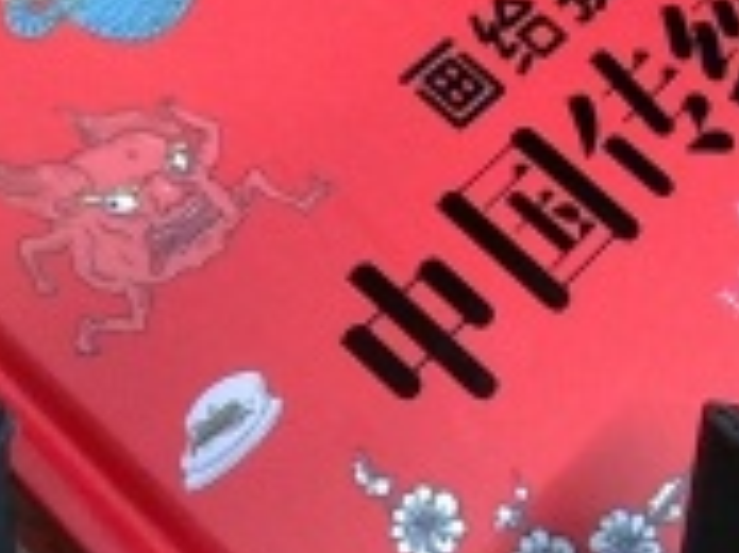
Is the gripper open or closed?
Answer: The gripper looks open, with dark parts at the left and right edges of the view and a wide gap between them.
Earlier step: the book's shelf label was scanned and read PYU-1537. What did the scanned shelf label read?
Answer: PYU-1537
Depth estimate for point 257,77, please. In cm, please.
Answer: 11.5 centimetres
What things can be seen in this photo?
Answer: A book with printed drawings and Chinese characters, and dark gripper parts at the edges
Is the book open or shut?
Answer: Shut
Tell me the distance from the viewpoint to the red cover at 614,119. In cm, please.
Answer: 12.5 centimetres
Give the depth of point 528,295 relative to the camera. In cm, please.
Answer: 11.0 centimetres
